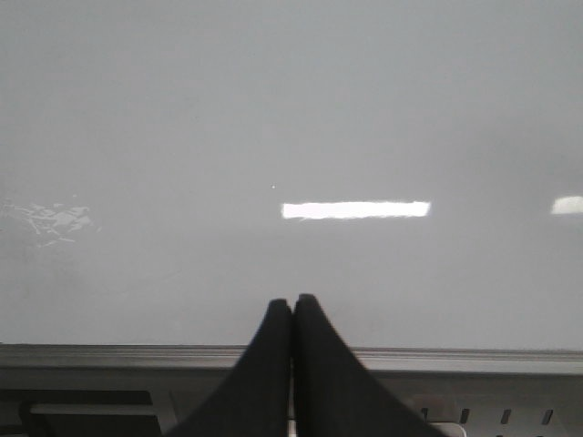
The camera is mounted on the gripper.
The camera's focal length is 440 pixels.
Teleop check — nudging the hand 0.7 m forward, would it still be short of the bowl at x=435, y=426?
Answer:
No bowl in this image
